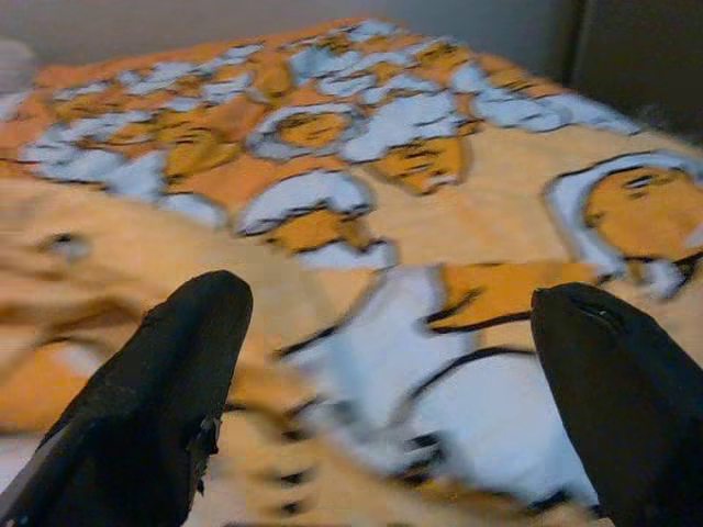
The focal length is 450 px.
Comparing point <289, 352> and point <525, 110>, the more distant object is point <525, 110>.
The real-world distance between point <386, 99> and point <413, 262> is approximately 401 millimeters.
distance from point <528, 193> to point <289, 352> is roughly 295 millimeters
